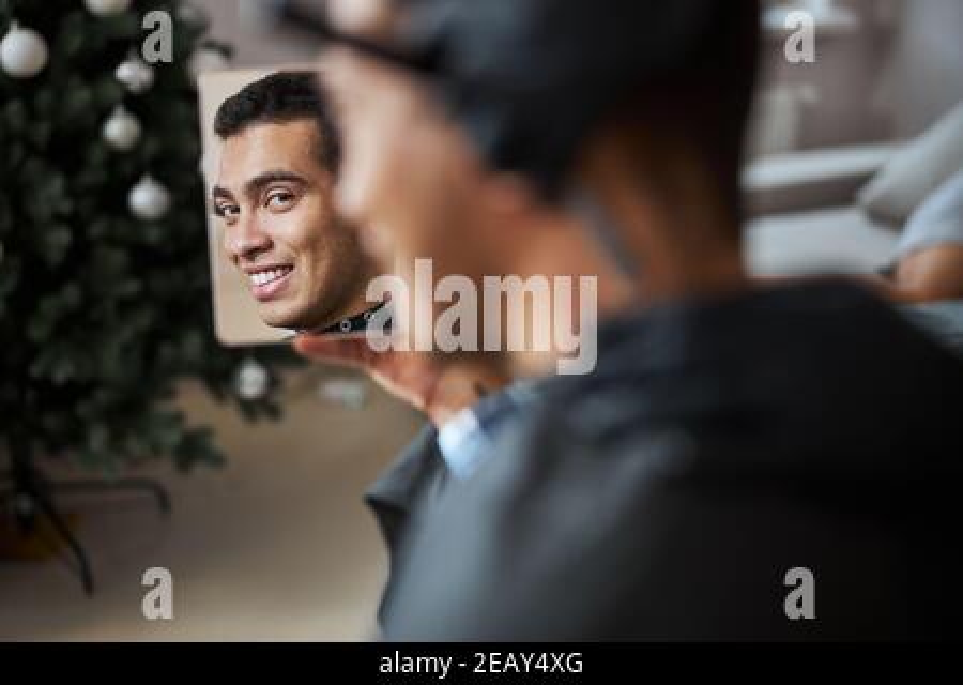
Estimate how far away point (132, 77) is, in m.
1.584
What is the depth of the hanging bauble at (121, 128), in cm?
155.9
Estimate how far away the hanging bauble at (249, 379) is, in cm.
177.1
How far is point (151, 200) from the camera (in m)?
1.598
